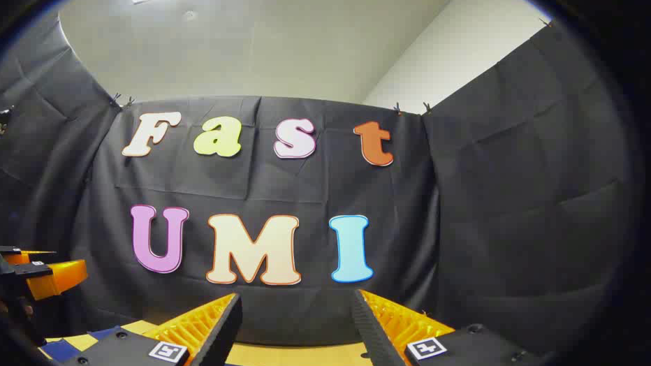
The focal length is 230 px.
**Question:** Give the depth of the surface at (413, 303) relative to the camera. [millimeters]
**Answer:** roughly 832 mm

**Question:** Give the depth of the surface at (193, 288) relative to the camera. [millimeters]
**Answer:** roughly 666 mm

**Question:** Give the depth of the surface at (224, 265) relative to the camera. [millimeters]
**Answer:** roughly 704 mm

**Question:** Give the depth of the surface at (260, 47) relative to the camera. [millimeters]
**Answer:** roughly 1682 mm

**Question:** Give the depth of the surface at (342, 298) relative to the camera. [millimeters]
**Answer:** roughly 756 mm

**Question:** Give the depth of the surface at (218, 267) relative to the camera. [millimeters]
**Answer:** roughly 696 mm

